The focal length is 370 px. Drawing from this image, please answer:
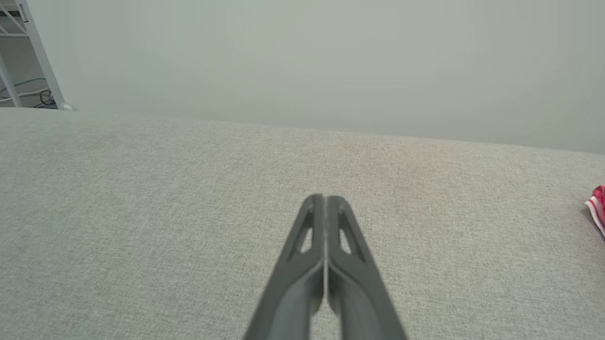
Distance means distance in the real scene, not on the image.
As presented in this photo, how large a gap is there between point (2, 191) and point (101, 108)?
530 mm

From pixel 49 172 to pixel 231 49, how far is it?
1.321 ft

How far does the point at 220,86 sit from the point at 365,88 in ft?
0.939

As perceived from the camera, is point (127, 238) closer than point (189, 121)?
Yes

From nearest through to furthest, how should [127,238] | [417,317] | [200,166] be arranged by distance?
[417,317] < [127,238] < [200,166]

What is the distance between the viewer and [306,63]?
0.670 meters

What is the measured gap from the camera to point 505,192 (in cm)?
35.2

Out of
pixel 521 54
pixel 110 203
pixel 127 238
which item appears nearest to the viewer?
pixel 127 238

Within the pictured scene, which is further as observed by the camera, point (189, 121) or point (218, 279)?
point (189, 121)

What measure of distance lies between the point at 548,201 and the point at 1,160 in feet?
1.881

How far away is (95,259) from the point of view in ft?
0.923

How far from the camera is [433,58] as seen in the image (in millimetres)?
617

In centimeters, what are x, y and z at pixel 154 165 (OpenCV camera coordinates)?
(-15.4, -0.4, 38.6)

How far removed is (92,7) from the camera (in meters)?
0.697

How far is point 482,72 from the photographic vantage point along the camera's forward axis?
24.15 inches

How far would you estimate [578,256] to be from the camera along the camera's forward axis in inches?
11.14

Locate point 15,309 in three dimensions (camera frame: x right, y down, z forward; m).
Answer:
(-0.196, 0.096, 0.248)

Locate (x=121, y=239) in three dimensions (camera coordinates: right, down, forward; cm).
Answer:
(-14.6, 5.6, 29.8)

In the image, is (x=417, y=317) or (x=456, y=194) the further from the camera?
(x=456, y=194)

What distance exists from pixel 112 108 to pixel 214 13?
348mm

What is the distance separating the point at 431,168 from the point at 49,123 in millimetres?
491

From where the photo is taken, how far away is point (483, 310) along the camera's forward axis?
242 millimetres

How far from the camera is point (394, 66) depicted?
2.100ft
